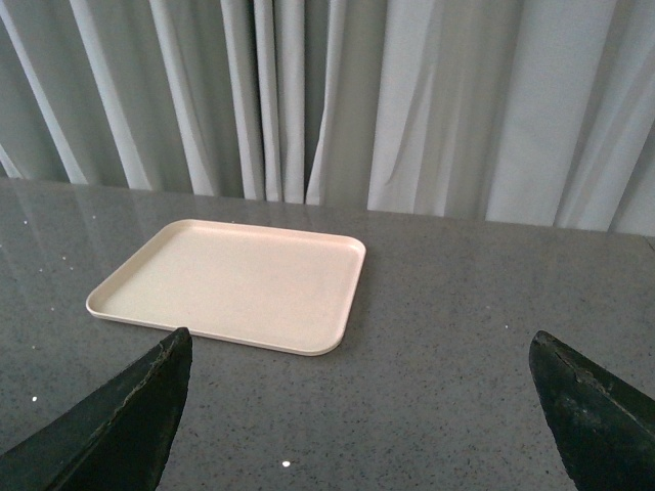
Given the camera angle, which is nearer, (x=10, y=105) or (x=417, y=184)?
(x=417, y=184)

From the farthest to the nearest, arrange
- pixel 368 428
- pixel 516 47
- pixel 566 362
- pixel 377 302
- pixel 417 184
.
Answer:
1. pixel 417 184
2. pixel 516 47
3. pixel 377 302
4. pixel 368 428
5. pixel 566 362

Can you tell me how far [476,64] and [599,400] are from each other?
0.557 metres

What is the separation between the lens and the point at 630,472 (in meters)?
0.071

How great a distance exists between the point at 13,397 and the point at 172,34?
1.691ft

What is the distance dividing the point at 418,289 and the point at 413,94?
0.854ft

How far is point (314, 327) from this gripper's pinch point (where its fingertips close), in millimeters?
358

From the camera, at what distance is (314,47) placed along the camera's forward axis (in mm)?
582

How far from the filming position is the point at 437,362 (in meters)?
0.408

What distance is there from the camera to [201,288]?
1.685 ft

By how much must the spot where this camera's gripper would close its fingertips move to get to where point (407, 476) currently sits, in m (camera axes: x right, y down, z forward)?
(0.053, 0.151, 0.210)

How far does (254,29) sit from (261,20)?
0.116ft

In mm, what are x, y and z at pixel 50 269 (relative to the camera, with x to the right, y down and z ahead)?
(-380, 26, 553)

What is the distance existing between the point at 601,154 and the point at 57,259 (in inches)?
30.34

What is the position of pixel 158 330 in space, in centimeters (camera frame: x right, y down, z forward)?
(-18.8, 8.9, 45.0)

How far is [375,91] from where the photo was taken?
0.600m

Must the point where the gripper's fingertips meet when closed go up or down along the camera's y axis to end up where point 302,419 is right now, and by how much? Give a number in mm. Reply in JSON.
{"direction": "down", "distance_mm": 125}

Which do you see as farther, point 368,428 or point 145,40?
point 145,40

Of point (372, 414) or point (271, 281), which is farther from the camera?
point (271, 281)

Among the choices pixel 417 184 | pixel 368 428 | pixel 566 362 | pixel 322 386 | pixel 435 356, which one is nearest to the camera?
pixel 566 362

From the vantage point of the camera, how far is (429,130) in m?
0.579

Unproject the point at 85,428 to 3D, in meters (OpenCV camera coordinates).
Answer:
(-0.039, 0.029, 0.065)

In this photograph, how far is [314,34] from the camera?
1.875ft

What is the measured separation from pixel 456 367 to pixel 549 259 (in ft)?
0.883

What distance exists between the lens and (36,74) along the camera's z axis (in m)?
0.688

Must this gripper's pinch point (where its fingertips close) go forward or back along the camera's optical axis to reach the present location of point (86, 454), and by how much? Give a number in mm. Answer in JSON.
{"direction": "back", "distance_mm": 39}

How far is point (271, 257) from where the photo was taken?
0.578 metres
